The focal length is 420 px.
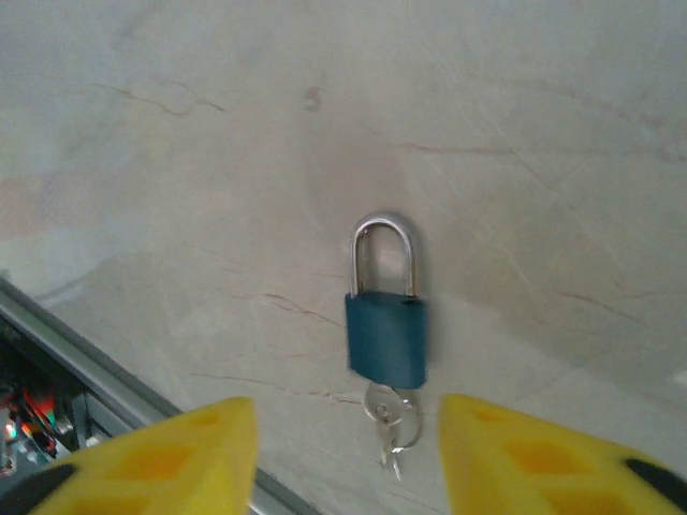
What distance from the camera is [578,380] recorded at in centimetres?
10.4

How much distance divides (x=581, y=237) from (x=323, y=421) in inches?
4.38

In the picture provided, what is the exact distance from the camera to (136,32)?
5.95 inches

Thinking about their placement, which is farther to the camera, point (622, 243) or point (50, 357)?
point (50, 357)

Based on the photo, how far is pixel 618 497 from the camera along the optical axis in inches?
2.22

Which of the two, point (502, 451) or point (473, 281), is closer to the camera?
point (502, 451)

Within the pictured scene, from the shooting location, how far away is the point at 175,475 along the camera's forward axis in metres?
0.061

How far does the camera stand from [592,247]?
0.307 ft

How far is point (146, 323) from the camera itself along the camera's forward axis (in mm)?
210

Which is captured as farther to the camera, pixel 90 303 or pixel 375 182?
pixel 90 303

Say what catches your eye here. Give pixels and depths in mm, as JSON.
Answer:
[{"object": "padlock", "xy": [386, 338], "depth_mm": 120}, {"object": "table", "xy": [558, 161], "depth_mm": 92}]

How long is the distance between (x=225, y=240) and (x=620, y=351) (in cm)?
12.8

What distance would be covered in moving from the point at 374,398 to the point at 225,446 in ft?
0.251

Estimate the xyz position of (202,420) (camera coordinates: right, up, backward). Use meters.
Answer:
(-0.026, -0.030, -0.079)

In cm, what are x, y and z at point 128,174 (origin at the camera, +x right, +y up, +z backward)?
(-9.0, 3.6, -18.0)

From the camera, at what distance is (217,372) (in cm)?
18.9

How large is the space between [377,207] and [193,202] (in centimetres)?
7.9

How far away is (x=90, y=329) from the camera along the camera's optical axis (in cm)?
24.8
